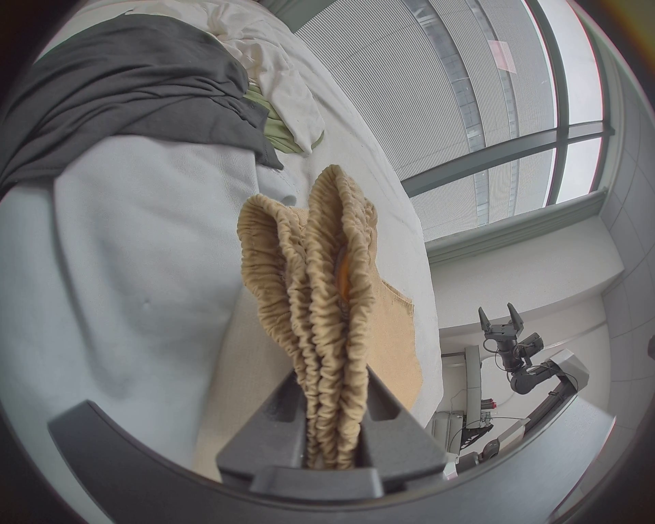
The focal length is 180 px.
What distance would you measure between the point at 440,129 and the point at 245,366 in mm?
1543

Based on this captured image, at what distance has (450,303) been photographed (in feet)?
5.605

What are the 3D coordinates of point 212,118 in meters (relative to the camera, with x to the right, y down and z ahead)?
(-0.083, -0.104, 0.092)

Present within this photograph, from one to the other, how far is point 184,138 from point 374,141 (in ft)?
3.246

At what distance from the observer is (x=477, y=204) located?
51.16 inches

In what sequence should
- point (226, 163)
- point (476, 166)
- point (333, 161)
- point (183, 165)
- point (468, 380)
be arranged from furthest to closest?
1. point (468, 380)
2. point (476, 166)
3. point (333, 161)
4. point (226, 163)
5. point (183, 165)

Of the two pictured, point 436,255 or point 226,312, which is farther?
point 436,255

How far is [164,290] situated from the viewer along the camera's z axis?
0.071m

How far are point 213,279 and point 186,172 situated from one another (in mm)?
69

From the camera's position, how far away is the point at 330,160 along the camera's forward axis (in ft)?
0.958

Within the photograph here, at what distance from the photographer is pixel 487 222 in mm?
1421

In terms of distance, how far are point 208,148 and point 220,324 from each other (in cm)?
11.9

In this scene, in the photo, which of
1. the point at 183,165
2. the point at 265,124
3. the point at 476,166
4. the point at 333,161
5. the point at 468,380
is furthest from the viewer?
the point at 468,380

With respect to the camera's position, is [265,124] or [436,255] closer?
[265,124]

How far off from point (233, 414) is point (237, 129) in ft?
0.698

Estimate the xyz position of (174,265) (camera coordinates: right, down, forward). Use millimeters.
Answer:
(-82, 2, 77)

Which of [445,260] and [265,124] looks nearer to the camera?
[265,124]

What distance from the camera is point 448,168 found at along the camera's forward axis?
1.114 meters

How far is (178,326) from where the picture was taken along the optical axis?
0.244 ft

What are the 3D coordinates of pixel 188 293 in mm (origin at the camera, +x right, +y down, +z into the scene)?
(-77, 17, 82)

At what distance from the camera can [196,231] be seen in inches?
3.57

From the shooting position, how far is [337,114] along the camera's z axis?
0.401 m

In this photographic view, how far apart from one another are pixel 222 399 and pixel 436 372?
0.987 m
